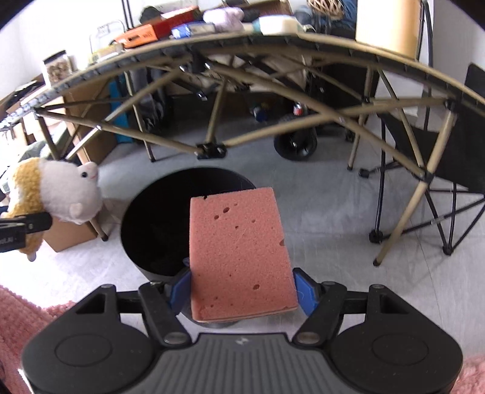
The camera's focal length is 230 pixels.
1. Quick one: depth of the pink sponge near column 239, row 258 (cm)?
14.0
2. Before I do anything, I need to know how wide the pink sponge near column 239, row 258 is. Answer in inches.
2.5
